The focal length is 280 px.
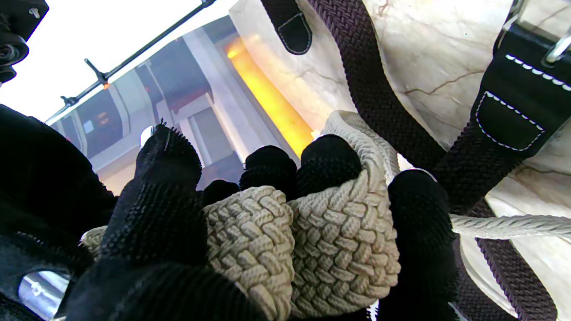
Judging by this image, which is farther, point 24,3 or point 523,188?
point 523,188

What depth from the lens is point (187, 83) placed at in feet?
2.756

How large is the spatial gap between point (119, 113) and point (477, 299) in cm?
94.8

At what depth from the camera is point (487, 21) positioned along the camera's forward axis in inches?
4.90

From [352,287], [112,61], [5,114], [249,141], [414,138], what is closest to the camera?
[352,287]

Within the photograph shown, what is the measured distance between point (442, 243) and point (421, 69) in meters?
0.122

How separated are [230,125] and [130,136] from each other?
0.317 metres

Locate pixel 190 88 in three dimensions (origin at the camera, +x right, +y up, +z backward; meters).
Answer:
(-0.285, 0.214, -0.828)

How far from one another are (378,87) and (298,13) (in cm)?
14.0

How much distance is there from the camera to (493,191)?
0.186 metres

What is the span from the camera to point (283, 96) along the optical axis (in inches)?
28.09

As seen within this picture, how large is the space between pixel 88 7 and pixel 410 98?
931 mm

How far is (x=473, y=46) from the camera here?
13.8 cm

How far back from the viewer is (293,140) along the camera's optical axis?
629 mm

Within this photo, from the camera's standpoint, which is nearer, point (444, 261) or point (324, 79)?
point (444, 261)

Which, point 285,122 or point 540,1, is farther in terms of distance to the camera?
point 285,122

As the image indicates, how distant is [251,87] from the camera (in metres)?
0.764

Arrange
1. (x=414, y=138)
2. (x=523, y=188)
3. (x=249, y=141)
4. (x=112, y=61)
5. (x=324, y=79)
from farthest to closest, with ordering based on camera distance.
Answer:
(x=112, y=61) > (x=249, y=141) > (x=324, y=79) > (x=414, y=138) > (x=523, y=188)

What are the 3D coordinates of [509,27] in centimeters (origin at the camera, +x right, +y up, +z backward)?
(8.6, 5.1, -11.5)

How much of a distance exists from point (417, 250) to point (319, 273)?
0.117 feet

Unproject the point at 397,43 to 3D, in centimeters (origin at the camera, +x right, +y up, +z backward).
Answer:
(7.1, 7.5, -18.7)

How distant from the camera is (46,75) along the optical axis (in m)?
0.832

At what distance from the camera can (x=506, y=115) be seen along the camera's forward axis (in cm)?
13.0
